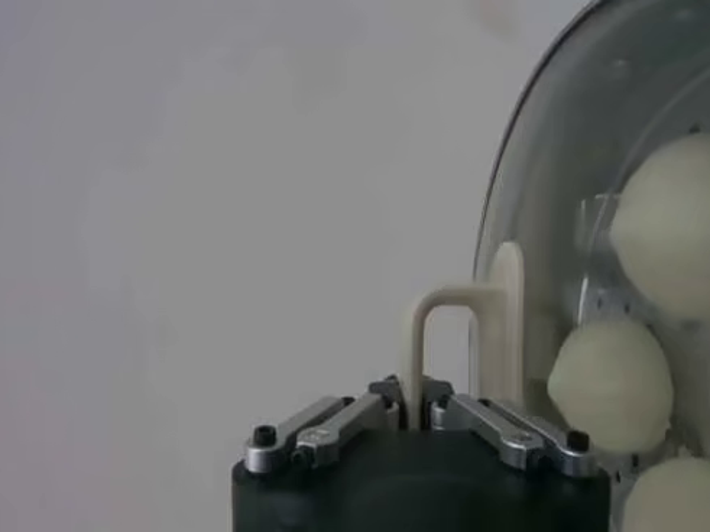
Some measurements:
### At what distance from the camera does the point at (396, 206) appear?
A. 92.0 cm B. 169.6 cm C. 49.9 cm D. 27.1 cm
C

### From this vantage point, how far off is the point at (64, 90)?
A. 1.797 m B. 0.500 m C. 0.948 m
B

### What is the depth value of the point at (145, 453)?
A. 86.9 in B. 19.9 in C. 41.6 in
B

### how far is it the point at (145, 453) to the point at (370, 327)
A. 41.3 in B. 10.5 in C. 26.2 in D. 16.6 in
B

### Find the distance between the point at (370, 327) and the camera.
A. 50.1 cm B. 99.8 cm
A

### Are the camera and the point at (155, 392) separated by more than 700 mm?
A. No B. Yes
A

